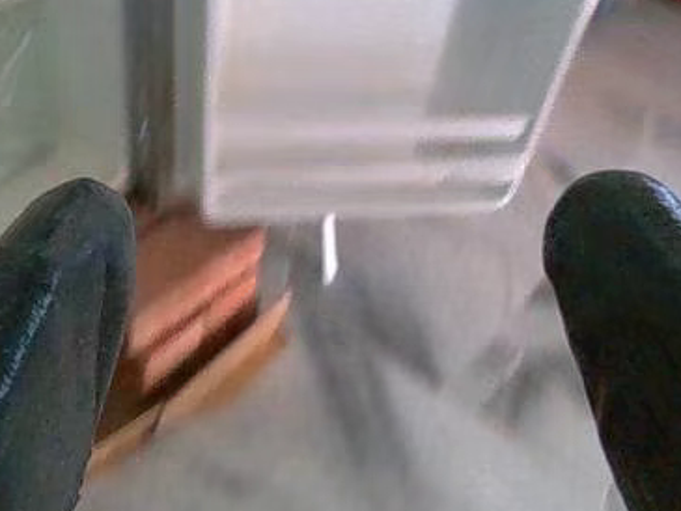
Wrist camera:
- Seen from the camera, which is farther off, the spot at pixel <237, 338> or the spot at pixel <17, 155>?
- the spot at pixel <237, 338>
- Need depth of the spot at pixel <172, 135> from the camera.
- 78.3 cm
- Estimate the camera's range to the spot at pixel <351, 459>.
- 96.2 cm
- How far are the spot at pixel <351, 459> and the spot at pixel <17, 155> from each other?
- 54.0 cm
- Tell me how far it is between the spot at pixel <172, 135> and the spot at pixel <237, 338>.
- 32.8 cm
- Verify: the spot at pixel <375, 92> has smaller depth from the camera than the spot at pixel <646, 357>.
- no
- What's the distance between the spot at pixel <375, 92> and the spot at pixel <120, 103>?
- 27.7 cm
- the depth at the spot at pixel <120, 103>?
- 77.3 cm
